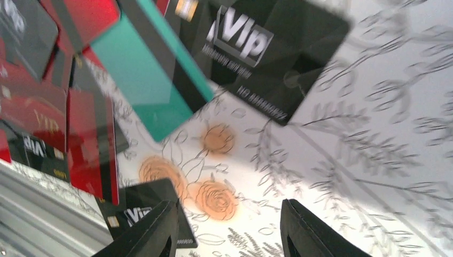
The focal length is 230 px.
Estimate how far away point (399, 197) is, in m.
0.10
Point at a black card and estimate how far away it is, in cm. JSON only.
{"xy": [29, 26], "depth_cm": 16.1}
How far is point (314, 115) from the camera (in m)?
0.11
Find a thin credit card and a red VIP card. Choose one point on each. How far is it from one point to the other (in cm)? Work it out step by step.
Thin credit card: pixel (143, 55), depth ≈ 13.4 cm
Red VIP card: pixel (84, 18), depth ≈ 14.1 cm
Gap across the image ≈ 4.8 cm
Depth gap = 14.1 − 13.4 = 0.7 cm
Distance = √(gap across the image² + depth gap²) = √(4.8² + 0.7²) = 4.9 cm
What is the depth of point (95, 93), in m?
0.16
